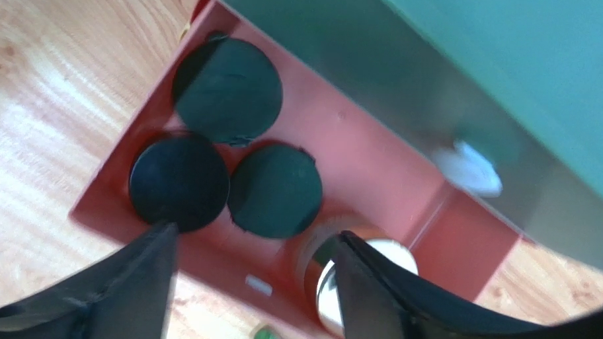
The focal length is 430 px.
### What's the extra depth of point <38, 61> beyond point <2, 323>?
18.7 cm

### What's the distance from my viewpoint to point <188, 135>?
19.7 cm

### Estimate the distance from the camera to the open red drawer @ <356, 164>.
25.1 cm

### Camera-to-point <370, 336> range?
9.9 cm

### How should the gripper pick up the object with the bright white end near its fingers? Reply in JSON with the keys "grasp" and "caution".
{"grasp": "close the fingers gently on opposite sides of it and lift straight up", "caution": "avoid bumping the dark items and the side walls nearby"}

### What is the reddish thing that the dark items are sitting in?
An open drawer or tray

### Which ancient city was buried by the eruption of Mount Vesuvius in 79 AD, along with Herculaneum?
Pompeii was buried by the eruption along with Herculaneum.

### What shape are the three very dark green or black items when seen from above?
Round

